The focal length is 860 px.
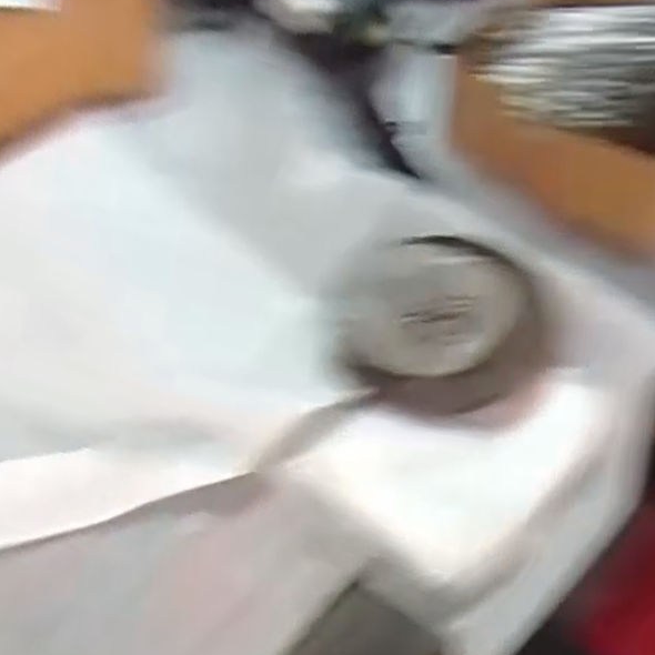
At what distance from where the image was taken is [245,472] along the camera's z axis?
412 millimetres

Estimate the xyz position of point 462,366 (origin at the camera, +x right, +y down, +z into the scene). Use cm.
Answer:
(6.9, 2.1, 44.0)

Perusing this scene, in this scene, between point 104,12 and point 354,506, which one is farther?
point 104,12

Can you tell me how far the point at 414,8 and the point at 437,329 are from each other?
10.84 inches

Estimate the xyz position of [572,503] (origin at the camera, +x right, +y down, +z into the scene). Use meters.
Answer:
(0.113, 0.082, 0.394)

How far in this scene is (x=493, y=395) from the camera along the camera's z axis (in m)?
0.43

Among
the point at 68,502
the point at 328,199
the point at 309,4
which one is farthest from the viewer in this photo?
the point at 309,4

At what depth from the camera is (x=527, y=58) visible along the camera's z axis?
0.51 m

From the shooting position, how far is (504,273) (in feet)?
1.46

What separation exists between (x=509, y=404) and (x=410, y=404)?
0.05 meters

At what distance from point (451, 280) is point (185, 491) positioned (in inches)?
6.79

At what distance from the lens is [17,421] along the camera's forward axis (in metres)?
0.43

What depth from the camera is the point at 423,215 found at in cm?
50.1

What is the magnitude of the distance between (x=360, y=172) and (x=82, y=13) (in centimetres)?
21.7

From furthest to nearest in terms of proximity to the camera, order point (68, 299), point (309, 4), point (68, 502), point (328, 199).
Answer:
point (309, 4) → point (328, 199) → point (68, 299) → point (68, 502)

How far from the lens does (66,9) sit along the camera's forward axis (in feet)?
1.85

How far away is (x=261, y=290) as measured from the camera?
482 mm

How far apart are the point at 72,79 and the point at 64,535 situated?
1.066 feet

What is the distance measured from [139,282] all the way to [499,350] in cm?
19.8

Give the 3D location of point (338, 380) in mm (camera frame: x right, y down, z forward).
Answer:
(5, 28, 446)

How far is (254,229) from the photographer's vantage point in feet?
1.65

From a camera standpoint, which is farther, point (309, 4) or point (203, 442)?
point (309, 4)

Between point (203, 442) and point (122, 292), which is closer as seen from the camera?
point (203, 442)
